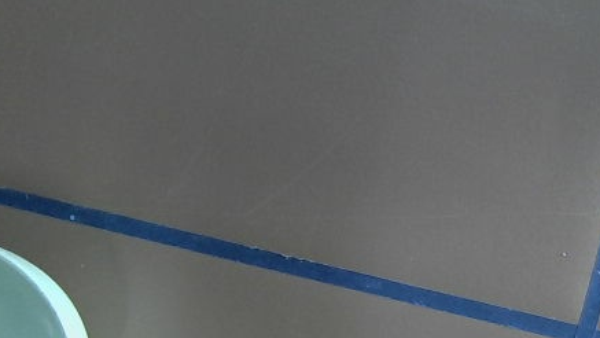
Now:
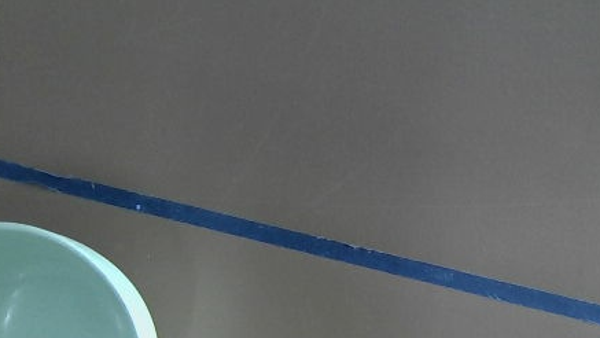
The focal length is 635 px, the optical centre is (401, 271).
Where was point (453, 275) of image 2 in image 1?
[382, 283]
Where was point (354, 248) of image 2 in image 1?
[287, 257]
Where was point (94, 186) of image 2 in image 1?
[27, 196]
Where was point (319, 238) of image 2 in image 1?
[252, 248]
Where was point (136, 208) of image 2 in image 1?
[70, 218]
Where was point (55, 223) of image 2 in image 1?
out of view
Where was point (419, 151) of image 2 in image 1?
[348, 166]
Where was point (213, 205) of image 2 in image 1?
[147, 216]
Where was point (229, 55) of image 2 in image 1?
[164, 71]
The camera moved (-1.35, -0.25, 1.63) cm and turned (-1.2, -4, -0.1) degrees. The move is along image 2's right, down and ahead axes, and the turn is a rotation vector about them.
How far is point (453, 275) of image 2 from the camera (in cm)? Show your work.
Same point in image 1: (382, 283)
Lens distortion: small
Corrected for the turn = (382, 283) rotated by (1.2, 4, 0.1) degrees = (426, 270)
Parallax in x = 426 - 453 = -27 px
Pixels from centre = 426 - 401 = 25 px
Depth = (focal length · move right - pixels from centre · move ahead) / parallax = (635 · (-1.35) - 25 · 1.63) / (-27) = (-857.25 - 40.75) / (-27) = -898 / (-27) = 33.3 cm
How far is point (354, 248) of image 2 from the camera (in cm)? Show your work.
Same point in image 1: (287, 257)
Lens distortion: small
Corrected for the turn = (287, 257) rotated by (1.2, 4, 0.1) degrees = (332, 244)
Parallax in x = 332 - 354 = -22 px
Pixels from centre = 332 - 401 = -69 px
Depth = (focal length · move right - pixels from centre · move ahead) / parallax = (635 · (-1.35) - (-69) · 1.63) / (-22) = (-857.25 - (-112.47)) / (-22) = -744.78 / (-22) = 33.9 cm
